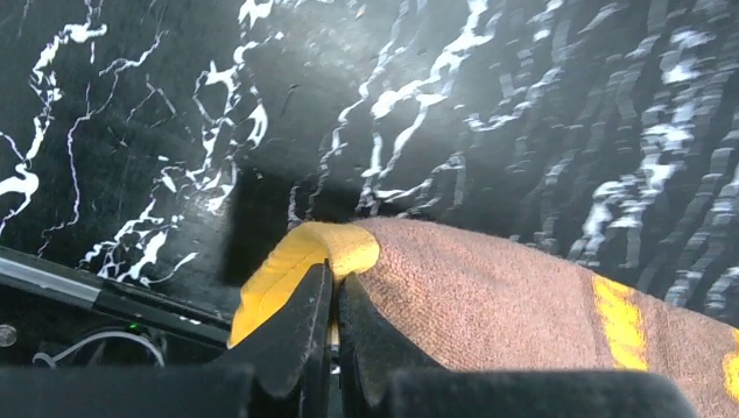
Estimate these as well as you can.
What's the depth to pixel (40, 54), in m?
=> Around 0.281 meters.
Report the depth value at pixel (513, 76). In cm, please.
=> Maybe 38.0 centimeters.
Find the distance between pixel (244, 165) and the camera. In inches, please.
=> Roughly 13.3 inches from the viewpoint.
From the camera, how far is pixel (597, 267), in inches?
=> About 18.1 inches.
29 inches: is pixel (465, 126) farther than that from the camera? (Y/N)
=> N
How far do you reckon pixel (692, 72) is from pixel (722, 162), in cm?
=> approx 9.5 centimeters
